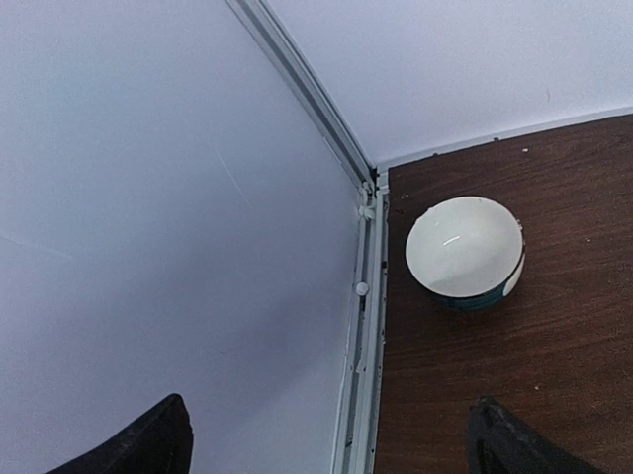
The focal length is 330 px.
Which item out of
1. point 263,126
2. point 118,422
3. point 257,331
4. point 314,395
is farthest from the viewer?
point 263,126

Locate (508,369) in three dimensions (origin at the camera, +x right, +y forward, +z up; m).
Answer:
(0.166, 0.257, -0.111)

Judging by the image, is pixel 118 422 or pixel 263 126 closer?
pixel 118 422

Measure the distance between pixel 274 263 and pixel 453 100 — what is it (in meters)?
0.330

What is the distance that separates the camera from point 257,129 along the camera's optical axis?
1.089 ft

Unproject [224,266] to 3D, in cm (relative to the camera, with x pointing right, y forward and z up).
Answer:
(-8.0, 25.6, -1.5)

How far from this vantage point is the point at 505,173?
372 millimetres

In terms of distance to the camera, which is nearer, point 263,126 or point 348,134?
point 263,126

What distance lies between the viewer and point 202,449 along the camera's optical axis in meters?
0.191

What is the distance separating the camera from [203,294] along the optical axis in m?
0.232

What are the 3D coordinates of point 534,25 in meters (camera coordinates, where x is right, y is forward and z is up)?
(0.260, 0.293, 0.275)

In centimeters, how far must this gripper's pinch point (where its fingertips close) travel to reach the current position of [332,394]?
26.9

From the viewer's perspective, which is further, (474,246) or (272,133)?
(272,133)

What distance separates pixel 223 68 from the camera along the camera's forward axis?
0.299 m

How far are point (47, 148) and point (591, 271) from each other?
44.9cm

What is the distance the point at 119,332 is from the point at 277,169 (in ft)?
0.778

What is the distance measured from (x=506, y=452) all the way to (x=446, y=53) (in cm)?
43.4

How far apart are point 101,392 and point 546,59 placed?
22.01 inches

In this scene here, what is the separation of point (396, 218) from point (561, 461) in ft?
1.268

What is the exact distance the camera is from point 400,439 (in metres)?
0.271

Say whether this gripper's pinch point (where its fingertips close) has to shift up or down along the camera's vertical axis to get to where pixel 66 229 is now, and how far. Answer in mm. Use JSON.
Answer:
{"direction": "up", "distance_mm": 63}

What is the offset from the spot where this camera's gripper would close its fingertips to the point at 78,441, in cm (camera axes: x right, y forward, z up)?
(-13.4, 3.1, -5.2)

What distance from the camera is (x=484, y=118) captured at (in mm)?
421

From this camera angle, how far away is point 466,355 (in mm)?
286

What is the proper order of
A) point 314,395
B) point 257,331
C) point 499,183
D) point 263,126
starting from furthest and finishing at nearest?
point 499,183, point 263,126, point 314,395, point 257,331

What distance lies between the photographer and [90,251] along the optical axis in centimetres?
16.2

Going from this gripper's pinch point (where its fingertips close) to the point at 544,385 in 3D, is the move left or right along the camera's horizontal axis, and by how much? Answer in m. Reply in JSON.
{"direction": "right", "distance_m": 0.190}
